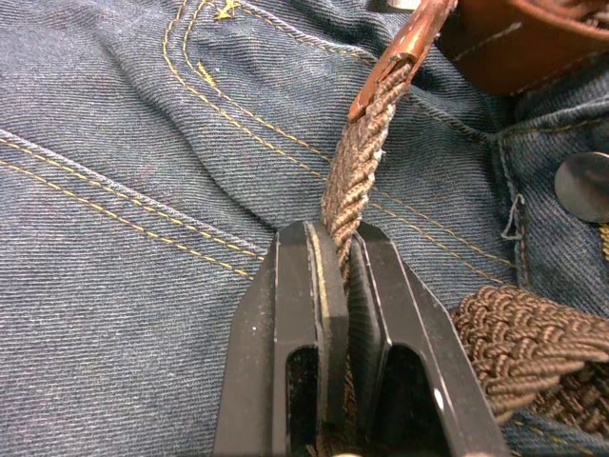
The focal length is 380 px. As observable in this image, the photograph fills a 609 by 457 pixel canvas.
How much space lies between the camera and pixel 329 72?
0.120 metres

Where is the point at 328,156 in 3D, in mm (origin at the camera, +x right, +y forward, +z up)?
(7, 110, 21)

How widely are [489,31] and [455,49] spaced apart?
11 mm

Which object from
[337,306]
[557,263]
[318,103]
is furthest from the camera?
[318,103]

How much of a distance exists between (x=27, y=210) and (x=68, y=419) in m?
0.056

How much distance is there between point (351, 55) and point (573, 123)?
6.6cm

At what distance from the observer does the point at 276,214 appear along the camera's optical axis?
0.344ft

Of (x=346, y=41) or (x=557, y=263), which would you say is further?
(x=346, y=41)

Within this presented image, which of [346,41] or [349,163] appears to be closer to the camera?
[349,163]

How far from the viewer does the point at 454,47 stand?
9.7cm

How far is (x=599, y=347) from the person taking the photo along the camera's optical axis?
0.211 feet

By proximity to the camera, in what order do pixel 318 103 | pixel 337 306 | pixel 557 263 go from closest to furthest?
pixel 337 306 < pixel 557 263 < pixel 318 103

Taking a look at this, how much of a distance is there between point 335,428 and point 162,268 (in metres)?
0.060

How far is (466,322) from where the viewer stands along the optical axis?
8.1 cm

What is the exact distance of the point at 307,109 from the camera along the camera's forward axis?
116 millimetres

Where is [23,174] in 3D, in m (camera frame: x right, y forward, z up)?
(-0.080, 0.107, 0.015)

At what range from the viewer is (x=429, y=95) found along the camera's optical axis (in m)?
0.117

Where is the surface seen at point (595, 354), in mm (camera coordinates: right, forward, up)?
(50, 64, -22)

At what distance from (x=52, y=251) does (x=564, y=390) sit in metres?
0.126

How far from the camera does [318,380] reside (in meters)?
0.060

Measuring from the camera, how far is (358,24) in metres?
0.126

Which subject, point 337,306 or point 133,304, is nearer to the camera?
point 337,306
